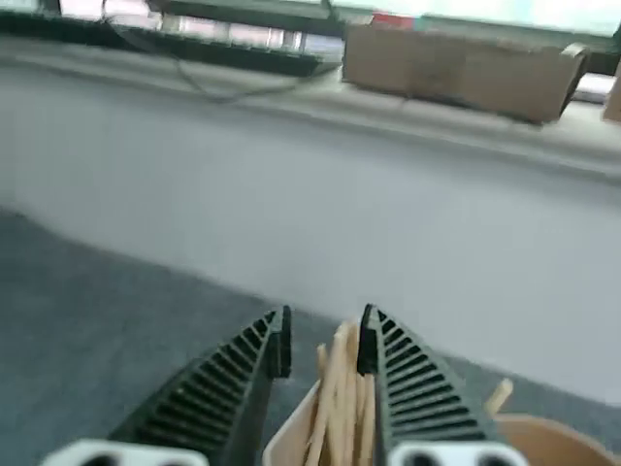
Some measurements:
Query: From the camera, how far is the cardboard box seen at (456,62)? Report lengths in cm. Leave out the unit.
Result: 33.4
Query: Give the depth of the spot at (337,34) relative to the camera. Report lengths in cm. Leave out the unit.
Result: 73.8
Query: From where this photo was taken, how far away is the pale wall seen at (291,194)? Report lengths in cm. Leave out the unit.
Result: 47.7
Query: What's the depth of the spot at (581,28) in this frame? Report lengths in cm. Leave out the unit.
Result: 61.6
